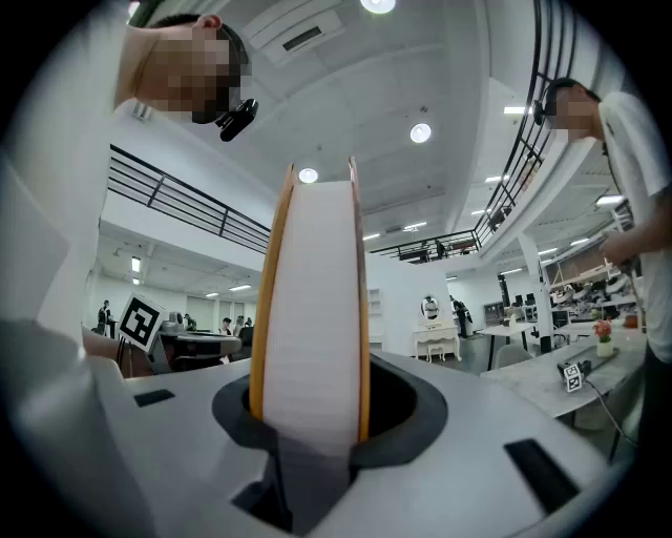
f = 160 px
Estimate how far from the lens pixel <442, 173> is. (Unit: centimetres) 477.9 cm.
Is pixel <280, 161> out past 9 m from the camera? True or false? False.
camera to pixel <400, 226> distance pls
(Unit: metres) 7.984 m.
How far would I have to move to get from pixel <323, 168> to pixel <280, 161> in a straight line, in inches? 56.0 in.
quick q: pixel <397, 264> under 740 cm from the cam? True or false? True.
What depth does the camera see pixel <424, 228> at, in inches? 319.5 in.
